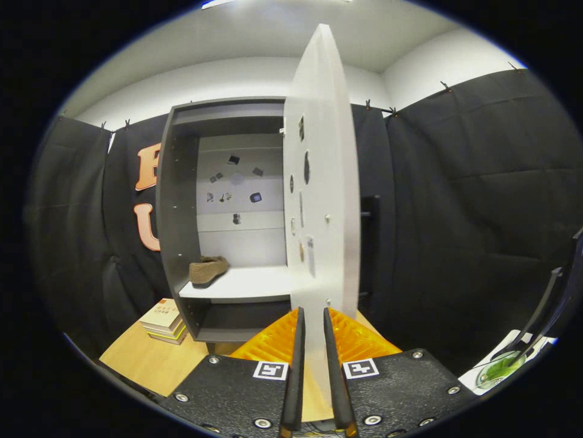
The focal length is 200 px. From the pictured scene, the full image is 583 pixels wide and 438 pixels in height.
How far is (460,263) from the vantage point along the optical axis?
635mm

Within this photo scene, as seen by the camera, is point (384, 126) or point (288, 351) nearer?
point (288, 351)

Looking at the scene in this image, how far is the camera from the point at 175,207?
511 mm

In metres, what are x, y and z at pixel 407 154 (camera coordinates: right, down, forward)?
(0.630, -0.417, 0.911)

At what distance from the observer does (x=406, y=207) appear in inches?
37.91

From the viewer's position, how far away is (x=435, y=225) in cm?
78.9

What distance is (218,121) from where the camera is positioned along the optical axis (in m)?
0.491

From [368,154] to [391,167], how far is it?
16.0 cm

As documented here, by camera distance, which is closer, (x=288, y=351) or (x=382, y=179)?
(x=288, y=351)

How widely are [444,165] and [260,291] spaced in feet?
3.178

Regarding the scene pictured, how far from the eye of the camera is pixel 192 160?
640 millimetres

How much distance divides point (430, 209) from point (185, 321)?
1.135m

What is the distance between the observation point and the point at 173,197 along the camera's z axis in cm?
50.1

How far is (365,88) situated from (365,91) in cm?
4.2

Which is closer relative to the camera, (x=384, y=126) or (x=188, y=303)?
(x=188, y=303)

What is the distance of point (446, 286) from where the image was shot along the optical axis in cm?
68.9

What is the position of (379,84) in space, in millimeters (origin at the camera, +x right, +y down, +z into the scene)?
(696, -1314, 1177)
